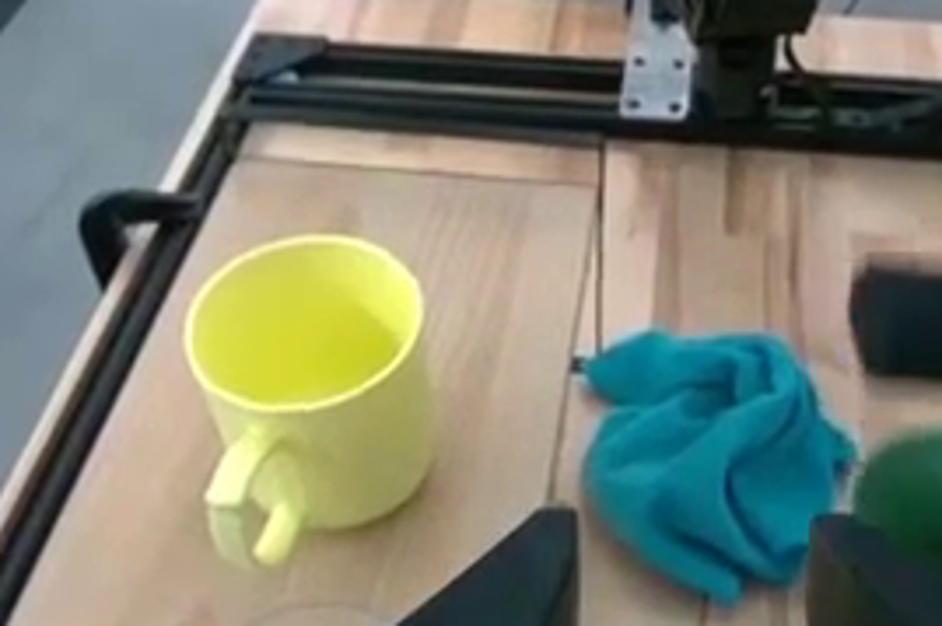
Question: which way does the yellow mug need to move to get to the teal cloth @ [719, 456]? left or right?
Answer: Right

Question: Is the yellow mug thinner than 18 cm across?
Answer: Yep

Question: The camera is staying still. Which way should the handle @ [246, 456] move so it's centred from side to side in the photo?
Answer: Right

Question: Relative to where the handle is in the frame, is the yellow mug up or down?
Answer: Up

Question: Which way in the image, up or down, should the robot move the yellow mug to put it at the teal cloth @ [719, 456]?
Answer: Down

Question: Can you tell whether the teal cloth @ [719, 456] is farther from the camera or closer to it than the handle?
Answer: Farther

